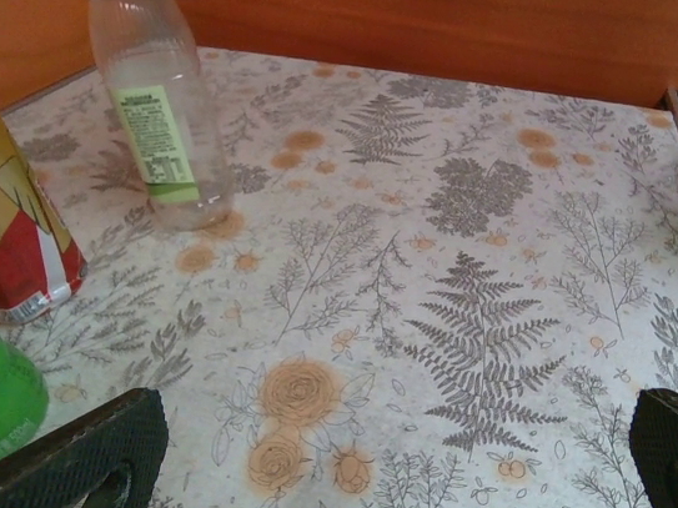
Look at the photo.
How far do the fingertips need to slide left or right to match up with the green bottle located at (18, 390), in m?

left: 0.184 metres

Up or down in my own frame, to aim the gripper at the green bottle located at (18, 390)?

down

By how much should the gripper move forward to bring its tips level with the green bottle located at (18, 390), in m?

~0.107 metres

